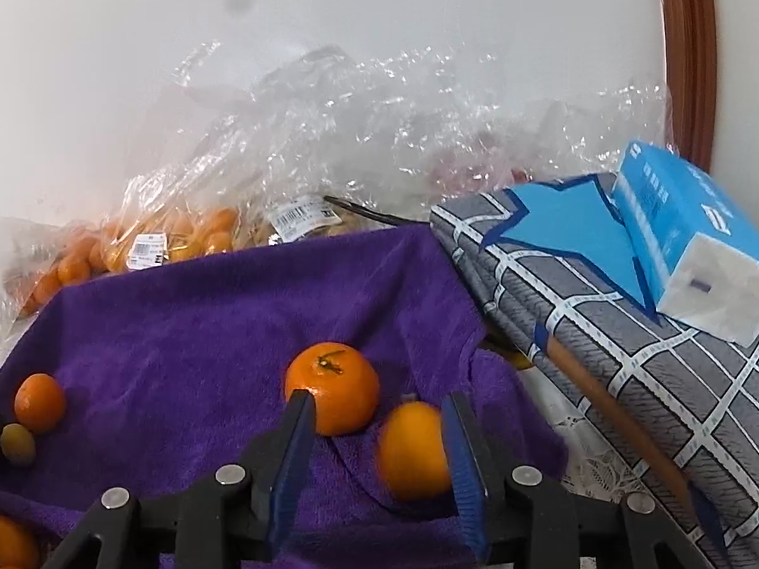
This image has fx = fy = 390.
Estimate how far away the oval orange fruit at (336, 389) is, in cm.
17.1
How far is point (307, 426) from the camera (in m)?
0.097
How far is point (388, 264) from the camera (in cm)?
24.7
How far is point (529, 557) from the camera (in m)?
0.050
